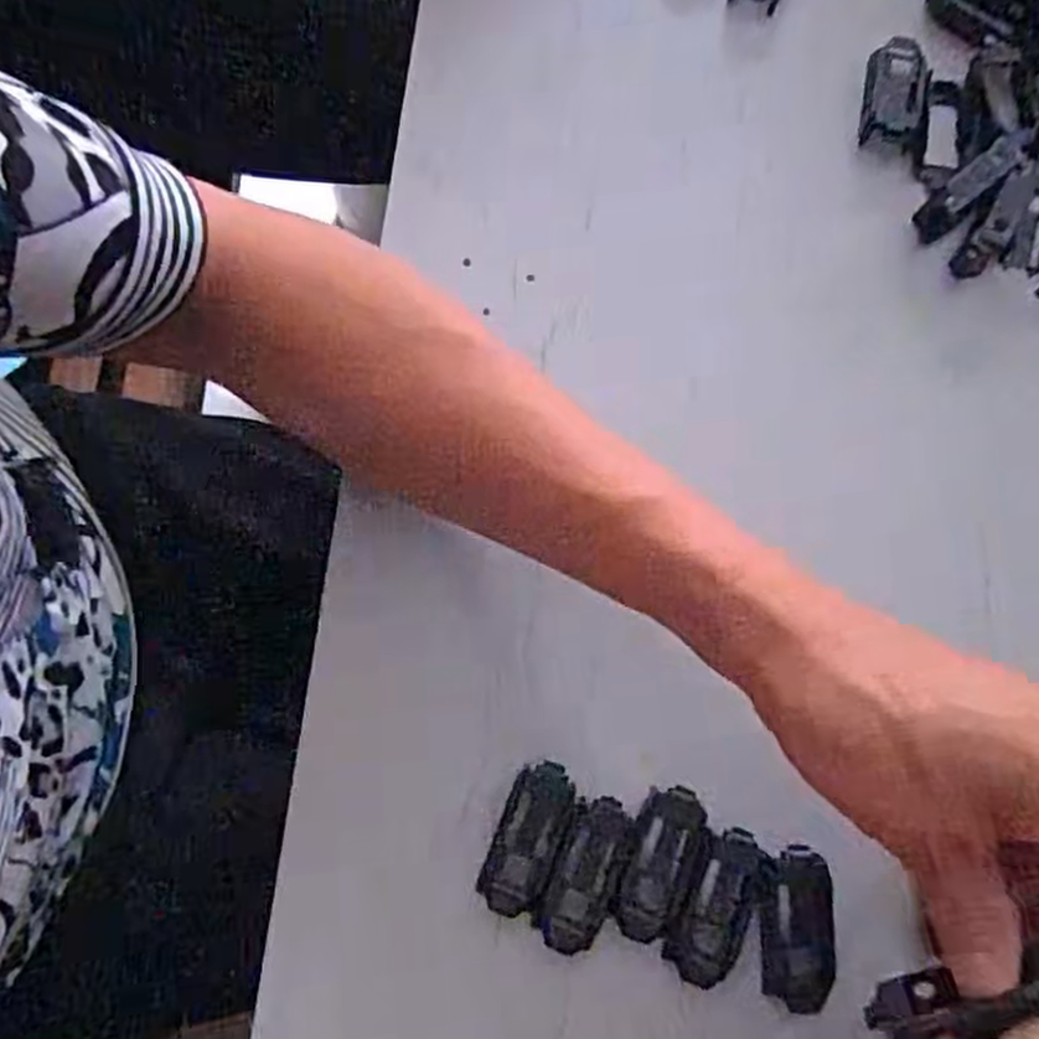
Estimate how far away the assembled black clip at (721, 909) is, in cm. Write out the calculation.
Endpoints: (751, 835), (684, 981)
Actual size: about 5.5 cm
Size in pixels = sqrt((751 - 684)^2 + (981 - 835)^2) = 161 px
Focal length: about 860 px
Depth = focal length * actual size / size in pixels = 860 * 5.5 / 161 = 29.4 cm
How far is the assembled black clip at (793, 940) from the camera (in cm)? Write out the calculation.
Endpoints: (794, 844), (800, 1014)
Actual size: about 5.6 cm
Size in pixels = sqrt((800 - 794)^2 + (1014 - 844)^2) = 170 px
Depth = focal length * actual size / size in pixels = 860 * 5.6 / 170 = 28.3 cm
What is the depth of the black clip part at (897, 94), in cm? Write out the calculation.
Endpoints: (903, 36), (889, 146)
Actual size: about 4.7 cm
Size in pixels = sqrt((903 - 889)^2 + (146 - 36)^2) = 111 px
Depth = focal length * actual size / size in pixels = 860 * 4.7 / 111 = 36.4 cm
